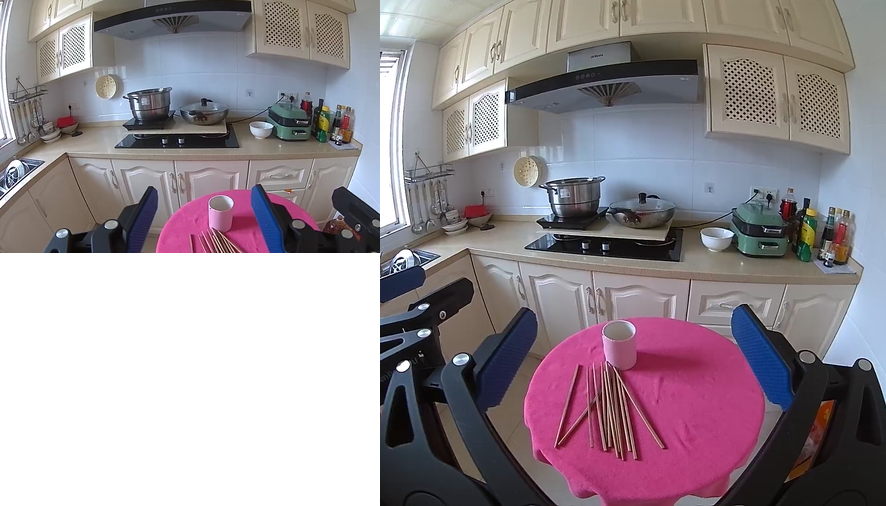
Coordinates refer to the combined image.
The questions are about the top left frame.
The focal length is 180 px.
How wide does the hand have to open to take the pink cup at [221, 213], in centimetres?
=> 7.8 centimetres
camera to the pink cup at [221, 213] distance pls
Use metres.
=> 0.520 metres
